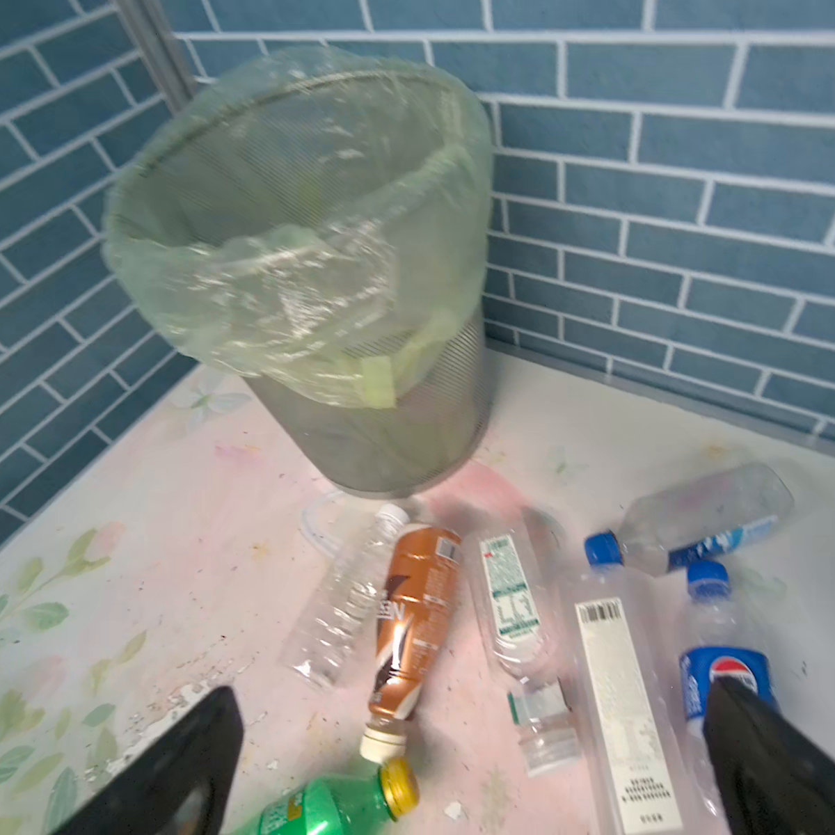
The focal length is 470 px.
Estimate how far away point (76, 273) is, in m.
0.567
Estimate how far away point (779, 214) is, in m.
0.361
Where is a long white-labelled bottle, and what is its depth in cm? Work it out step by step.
Pixel: (639, 778)
Edge pixels: (577, 709), (663, 693)
Size in the image = sqrt((663 - 577)^2 + (709 - 693)^2) = 87 px
Real size ≈ 5.7 cm
Distance = focal length * real size / size in the image = 470 * 5.7 / 87 = 30.8 cm
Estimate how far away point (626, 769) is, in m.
0.287
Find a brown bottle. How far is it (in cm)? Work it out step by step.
Pixel: (421, 578)
Edge pixels: (377, 637), (439, 652)
Size in the image = sqrt((439 - 377)^2 + (652 - 637)^2) = 64 px
Real size ≈ 5.0 cm
Distance = focal length * real size / size in the image = 470 * 5.0 / 64 = 36.7 cm
